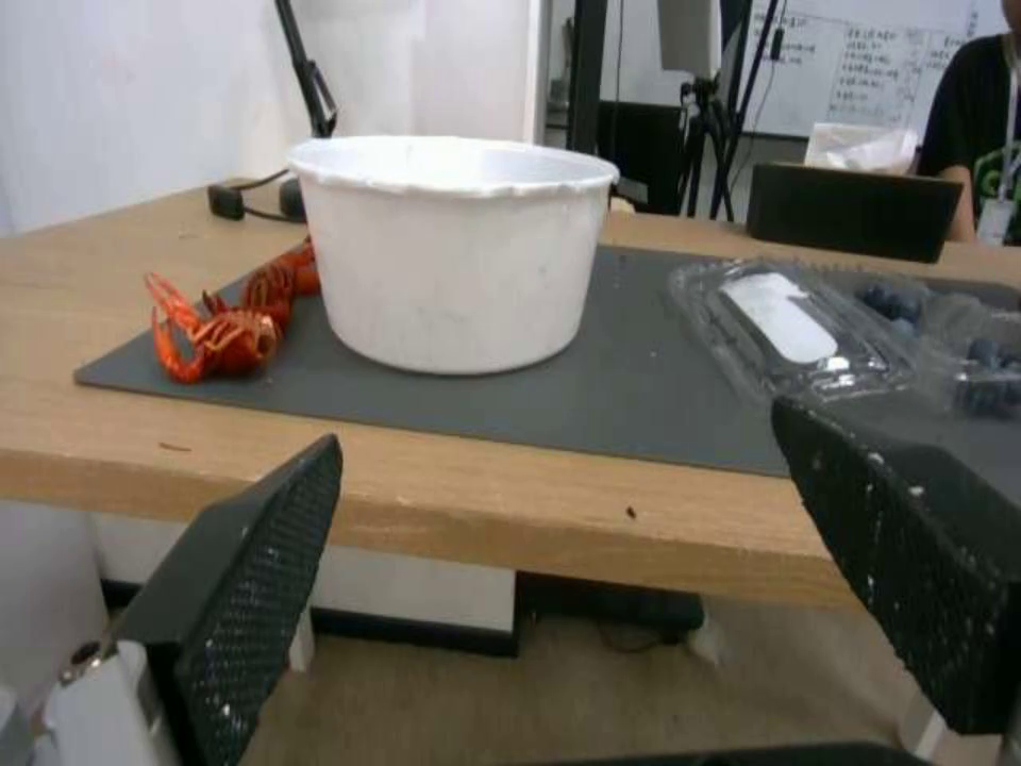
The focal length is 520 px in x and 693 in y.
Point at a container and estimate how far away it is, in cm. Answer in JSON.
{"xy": [455, 243], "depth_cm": 27.9}
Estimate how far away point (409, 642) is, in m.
1.178
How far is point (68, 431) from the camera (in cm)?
25.9
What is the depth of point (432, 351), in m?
0.310
